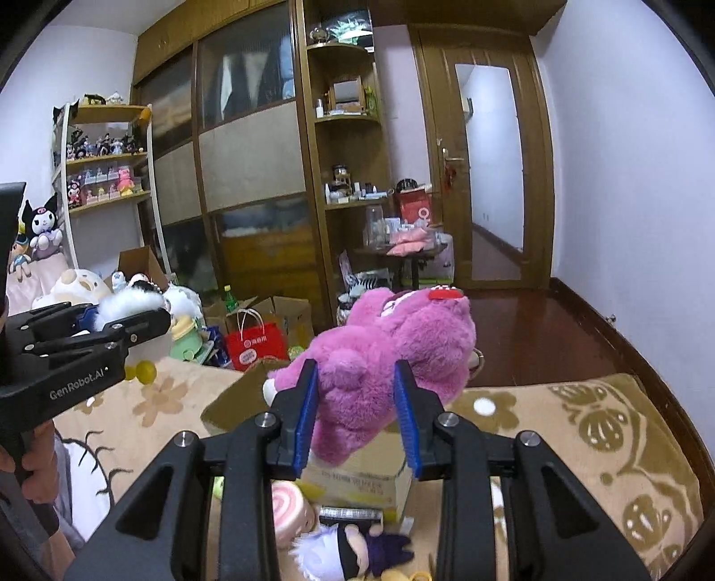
pixel column 314, row 313 depth estimate (m): 1.53
pixel column 554, row 309 depth estimate (m): 1.49
pixel column 222, row 201 depth estimate (m): 1.33
pixel column 172, row 183 depth estimate (m): 1.35
pixel column 282, row 461 depth estimate (m): 0.06
pixel column 274, row 340 depth estimate (m): 1.04
pixel column 461, row 201 camera depth (m): 1.65
est. distance pixel column 274, row 340 to pixel column 282, row 461 (m): 1.03
